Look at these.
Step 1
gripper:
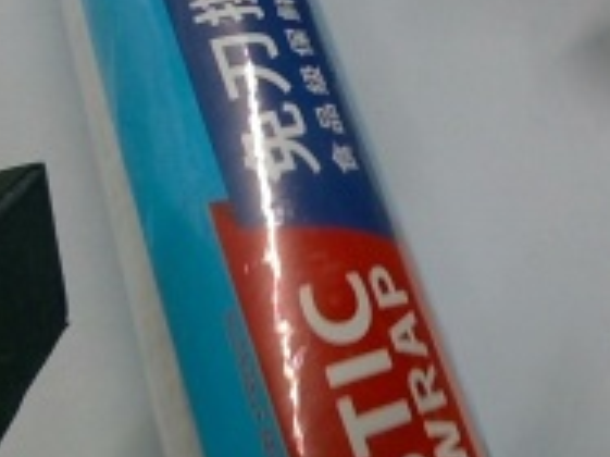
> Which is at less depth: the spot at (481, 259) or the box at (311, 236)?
box at (311, 236)
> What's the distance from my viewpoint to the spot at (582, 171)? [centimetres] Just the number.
20.6
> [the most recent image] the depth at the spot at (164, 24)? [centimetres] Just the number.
13.9
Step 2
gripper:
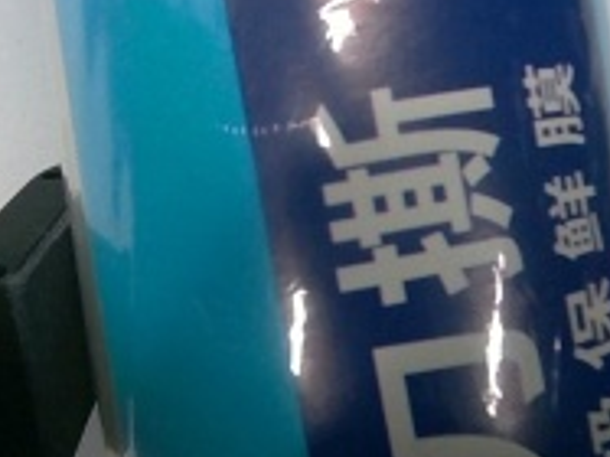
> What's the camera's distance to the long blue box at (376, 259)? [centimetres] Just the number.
4.9
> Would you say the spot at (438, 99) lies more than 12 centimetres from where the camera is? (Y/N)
N
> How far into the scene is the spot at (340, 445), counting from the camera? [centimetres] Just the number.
4.9
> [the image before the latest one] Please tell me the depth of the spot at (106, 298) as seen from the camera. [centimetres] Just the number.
17.2
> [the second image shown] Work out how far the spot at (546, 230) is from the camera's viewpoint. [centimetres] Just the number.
5.2
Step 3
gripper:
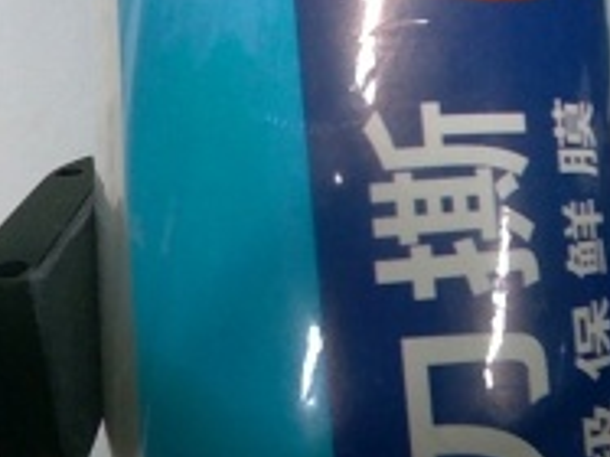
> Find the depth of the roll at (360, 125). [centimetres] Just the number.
6.8
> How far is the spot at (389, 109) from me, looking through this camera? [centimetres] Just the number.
6.8
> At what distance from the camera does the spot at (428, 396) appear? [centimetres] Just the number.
6.6
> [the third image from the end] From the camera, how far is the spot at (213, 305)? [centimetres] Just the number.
12.2
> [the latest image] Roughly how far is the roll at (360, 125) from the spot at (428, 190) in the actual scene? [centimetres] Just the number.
0.9
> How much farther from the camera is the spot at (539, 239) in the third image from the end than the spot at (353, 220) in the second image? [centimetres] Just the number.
14.7
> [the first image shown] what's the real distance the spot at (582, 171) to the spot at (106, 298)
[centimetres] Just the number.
13.8
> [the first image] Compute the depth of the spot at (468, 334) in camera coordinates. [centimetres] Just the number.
18.2
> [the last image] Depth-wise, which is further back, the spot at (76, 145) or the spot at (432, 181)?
spot at (76, 145)
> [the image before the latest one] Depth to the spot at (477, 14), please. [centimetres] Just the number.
5.0
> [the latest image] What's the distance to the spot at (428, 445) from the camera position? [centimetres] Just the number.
6.6
